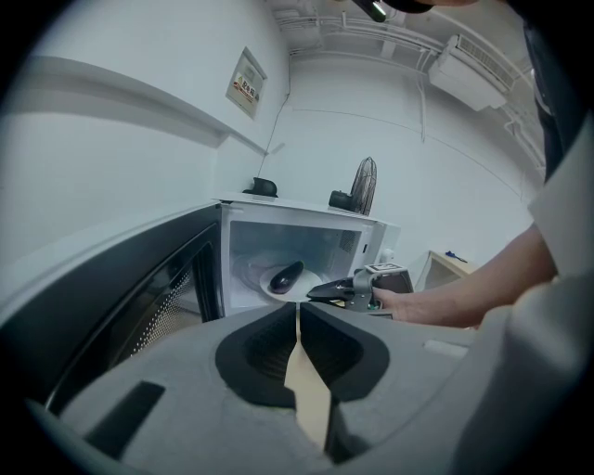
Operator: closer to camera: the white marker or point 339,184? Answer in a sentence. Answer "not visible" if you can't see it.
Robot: not visible
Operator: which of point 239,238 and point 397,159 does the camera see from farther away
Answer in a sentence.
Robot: Point 397,159 is further away.
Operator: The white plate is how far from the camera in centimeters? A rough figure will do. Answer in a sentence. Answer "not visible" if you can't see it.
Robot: That's 36 centimeters.
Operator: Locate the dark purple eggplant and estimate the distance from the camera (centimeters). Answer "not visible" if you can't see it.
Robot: 285,276, 33 centimeters
